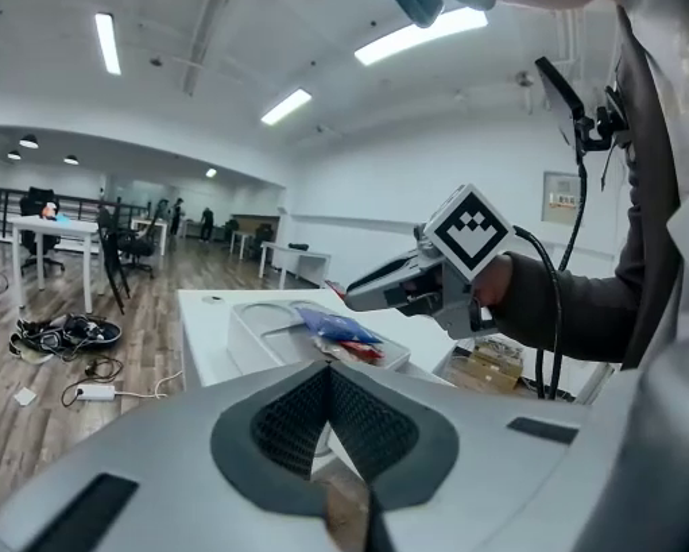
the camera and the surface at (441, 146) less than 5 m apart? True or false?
true
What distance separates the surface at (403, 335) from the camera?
0.61 m
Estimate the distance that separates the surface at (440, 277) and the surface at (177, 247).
6.14 m
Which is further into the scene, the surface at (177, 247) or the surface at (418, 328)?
the surface at (177, 247)
